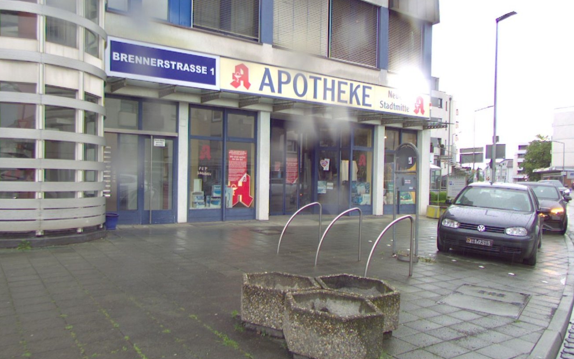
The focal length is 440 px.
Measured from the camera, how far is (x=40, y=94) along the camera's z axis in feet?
26.7

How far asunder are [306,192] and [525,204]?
322 inches

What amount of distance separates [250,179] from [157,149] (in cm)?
280

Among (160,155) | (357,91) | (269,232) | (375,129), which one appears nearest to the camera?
(269,232)

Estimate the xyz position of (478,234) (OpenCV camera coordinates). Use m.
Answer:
(3.49, 0.99, 8.55)

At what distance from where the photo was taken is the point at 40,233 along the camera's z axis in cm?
706

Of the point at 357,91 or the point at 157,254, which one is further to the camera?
the point at 357,91

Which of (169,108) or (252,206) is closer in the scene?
(169,108)

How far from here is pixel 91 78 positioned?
7869mm

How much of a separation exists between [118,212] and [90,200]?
223cm

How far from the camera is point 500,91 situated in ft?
65.5

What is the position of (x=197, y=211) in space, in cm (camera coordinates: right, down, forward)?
(-237, 80, 1141)

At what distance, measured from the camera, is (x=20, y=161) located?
6.88 metres

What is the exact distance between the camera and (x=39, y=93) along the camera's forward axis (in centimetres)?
700

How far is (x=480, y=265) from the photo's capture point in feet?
26.2

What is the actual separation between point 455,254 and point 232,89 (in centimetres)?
655

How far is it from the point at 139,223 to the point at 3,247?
3.80 meters

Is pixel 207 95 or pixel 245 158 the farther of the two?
pixel 245 158

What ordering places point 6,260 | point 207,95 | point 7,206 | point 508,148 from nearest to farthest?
1. point 6,260
2. point 7,206
3. point 207,95
4. point 508,148

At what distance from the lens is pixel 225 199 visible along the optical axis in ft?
39.1

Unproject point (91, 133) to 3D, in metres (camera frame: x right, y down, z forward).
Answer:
(-3.62, -0.82, 7.78)

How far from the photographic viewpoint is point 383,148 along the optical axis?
15713 millimetres

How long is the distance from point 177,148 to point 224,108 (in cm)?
177
